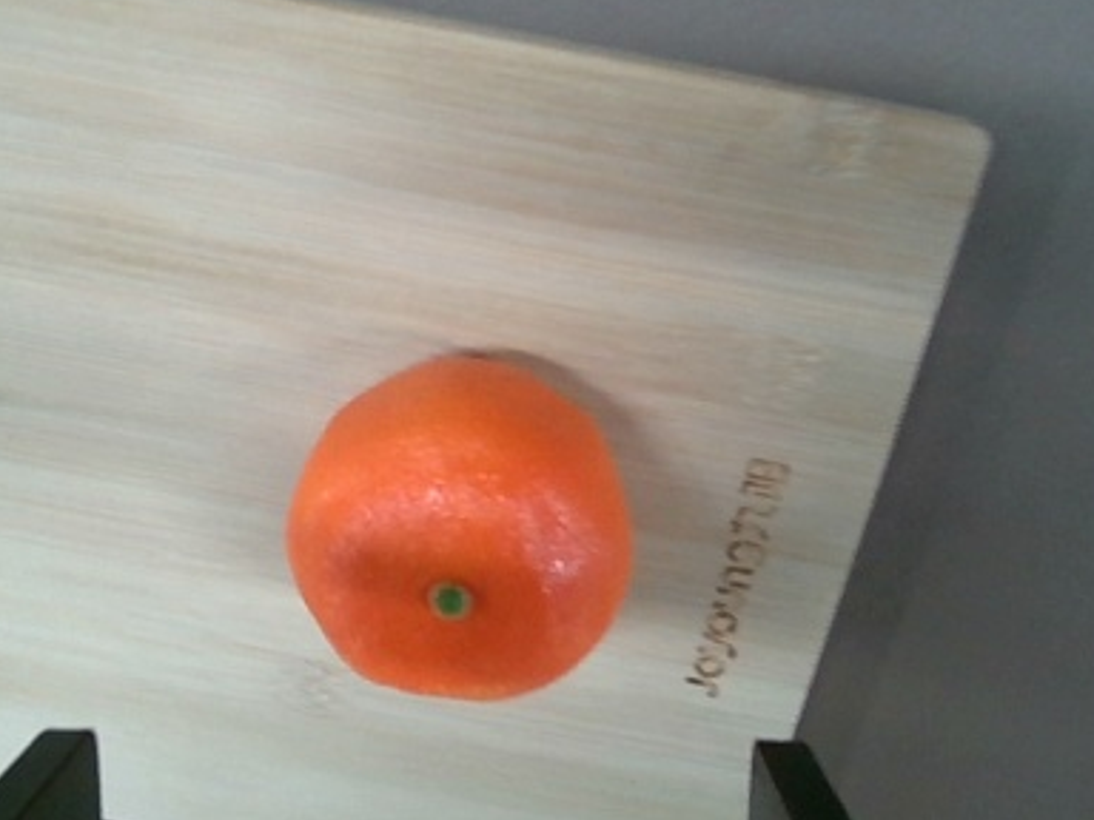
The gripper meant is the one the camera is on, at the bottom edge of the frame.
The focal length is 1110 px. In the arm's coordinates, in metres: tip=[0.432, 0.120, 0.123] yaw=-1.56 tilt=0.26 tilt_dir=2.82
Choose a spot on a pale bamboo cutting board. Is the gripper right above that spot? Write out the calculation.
Pale bamboo cutting board: at (146, 257)
Where the gripper would land: (468, 600)
Offset right in the image ≈ -0.079 m
Offset up in the image ≈ 0.058 m
Image right, in the arm's axes = (cos(yaw), sin(yaw)) = (cos(-1.56), sin(-1.56)) = (0.011, -1.000)
Image up, in the arm's axes = (-sin(yaw), cos(yaw)) = (1.000, 0.011)
Move = offset right × image right + offset up × image up = -0.079 × (0.011, -1.000) + 0.058 × (1.000, 0.011) = (0.057, 0.080) m
Target = tip + move = (0.432, 0.120) + (0.057, 0.080) = (0.489, 0.200) m
Length of the move = √(0.057² + 0.080²) = 0.098 m
Lined up (within 0.02 m)? 0.098 ≥ 0.02, so no
